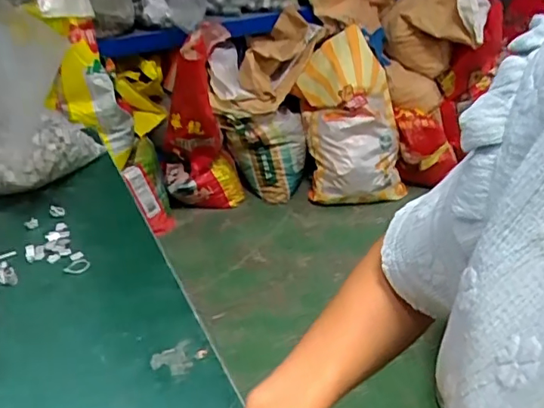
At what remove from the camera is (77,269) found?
0.543 meters

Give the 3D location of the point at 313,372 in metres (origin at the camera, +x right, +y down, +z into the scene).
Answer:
(0.029, 0.115, 0.362)

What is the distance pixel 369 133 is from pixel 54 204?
135.7 cm

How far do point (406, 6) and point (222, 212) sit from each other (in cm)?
95.8

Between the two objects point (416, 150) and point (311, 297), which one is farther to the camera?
point (416, 150)

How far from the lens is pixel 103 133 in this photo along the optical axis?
155.7 cm

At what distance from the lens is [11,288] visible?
52.5 centimetres

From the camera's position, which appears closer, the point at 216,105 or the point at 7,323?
the point at 7,323

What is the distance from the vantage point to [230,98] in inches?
74.44

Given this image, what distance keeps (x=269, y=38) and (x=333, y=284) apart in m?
0.920

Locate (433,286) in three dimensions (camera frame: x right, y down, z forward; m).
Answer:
(0.109, 0.056, 0.357)

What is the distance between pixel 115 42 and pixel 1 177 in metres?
1.303

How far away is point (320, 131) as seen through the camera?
1.911m

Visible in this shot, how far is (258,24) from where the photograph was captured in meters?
1.846

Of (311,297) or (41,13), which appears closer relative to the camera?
(41,13)

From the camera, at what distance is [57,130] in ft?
2.138

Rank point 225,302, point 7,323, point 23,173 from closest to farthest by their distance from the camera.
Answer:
point 7,323 → point 23,173 → point 225,302

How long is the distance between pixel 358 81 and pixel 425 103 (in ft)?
0.824

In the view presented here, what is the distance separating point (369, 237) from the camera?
1766 mm

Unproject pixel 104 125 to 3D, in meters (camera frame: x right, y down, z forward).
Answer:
(-0.484, -0.228, 1.536)

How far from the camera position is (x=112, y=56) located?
5.925ft

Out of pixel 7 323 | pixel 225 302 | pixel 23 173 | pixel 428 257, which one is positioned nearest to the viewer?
pixel 428 257

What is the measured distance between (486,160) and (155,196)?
5.308 ft
